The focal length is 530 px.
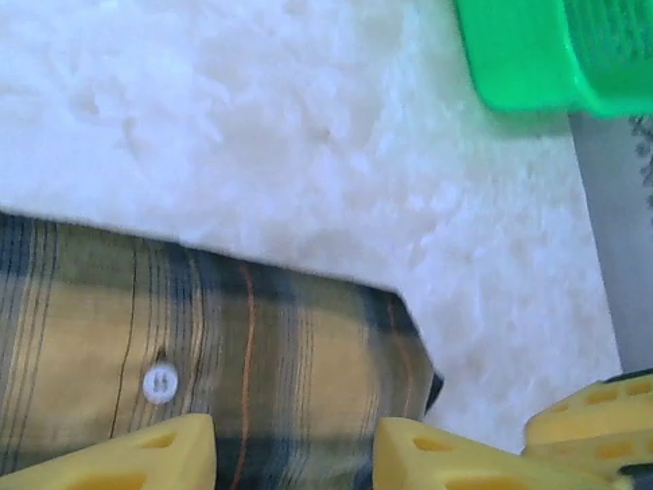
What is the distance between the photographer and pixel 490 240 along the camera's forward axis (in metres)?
0.465

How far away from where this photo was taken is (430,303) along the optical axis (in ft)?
1.308

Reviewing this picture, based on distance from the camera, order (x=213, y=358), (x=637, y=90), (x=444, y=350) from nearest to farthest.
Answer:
1. (x=213, y=358)
2. (x=444, y=350)
3. (x=637, y=90)

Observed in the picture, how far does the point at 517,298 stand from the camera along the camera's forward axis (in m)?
0.482

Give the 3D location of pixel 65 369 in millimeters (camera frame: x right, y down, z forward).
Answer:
(-90, 43, 175)

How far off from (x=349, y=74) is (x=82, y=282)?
0.257 m

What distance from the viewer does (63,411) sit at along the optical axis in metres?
0.175

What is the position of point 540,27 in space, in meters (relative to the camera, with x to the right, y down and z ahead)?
(0.160, -0.163, 0.406)

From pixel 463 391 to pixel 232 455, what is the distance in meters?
0.250

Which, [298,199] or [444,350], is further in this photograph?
[444,350]

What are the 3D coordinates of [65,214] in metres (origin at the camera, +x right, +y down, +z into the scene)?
(-0.119, -0.014, 0.233)

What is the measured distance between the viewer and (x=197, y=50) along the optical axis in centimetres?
29.4

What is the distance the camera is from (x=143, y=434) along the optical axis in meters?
0.081

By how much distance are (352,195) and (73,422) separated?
23.1 centimetres

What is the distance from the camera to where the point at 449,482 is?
0.071 meters

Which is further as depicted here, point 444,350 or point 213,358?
point 444,350

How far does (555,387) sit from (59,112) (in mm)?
469

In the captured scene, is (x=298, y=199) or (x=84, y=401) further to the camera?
(x=298, y=199)

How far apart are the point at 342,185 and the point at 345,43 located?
0.346ft

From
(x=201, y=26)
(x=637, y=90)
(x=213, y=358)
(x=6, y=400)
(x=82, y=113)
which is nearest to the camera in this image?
(x=6, y=400)

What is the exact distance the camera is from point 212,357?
0.670 feet

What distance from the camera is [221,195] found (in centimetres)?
29.1
